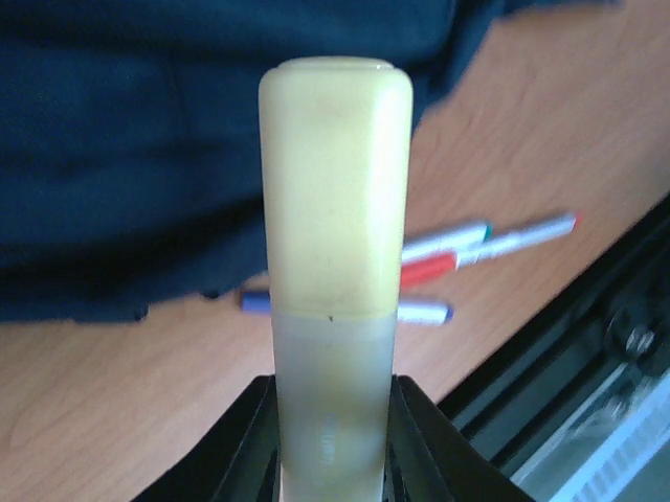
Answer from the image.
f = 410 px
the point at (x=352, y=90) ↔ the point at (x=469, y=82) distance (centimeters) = 22.6
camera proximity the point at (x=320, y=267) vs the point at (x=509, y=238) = point at (x=320, y=267)
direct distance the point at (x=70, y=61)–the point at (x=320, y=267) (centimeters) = 7.1
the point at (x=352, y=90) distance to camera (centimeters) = 6.5
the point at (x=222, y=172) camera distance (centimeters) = 11.7
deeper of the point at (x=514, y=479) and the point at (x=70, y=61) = point at (x=514, y=479)
